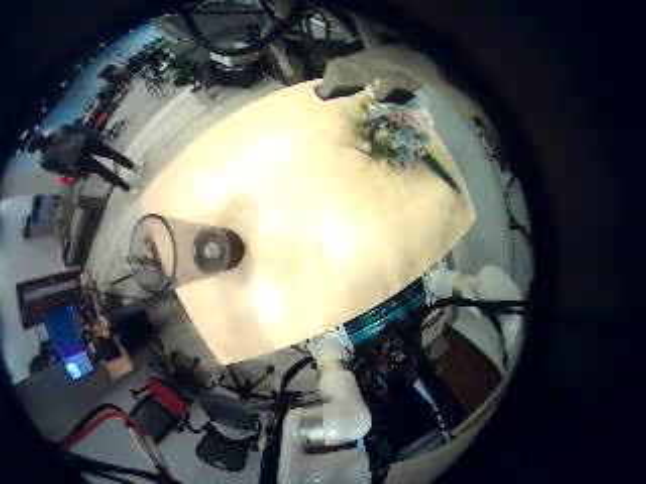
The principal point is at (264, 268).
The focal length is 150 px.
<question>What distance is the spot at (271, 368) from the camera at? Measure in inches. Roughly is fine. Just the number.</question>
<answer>50</answer>
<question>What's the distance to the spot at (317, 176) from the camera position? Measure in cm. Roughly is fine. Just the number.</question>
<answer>35</answer>
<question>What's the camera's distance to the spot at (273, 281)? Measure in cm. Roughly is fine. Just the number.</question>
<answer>41</answer>
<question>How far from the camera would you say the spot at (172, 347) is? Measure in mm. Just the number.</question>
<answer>1559</answer>
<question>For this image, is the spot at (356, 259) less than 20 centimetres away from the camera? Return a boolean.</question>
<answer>false</answer>
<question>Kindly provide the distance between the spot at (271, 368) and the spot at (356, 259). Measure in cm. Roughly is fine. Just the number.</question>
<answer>135</answer>
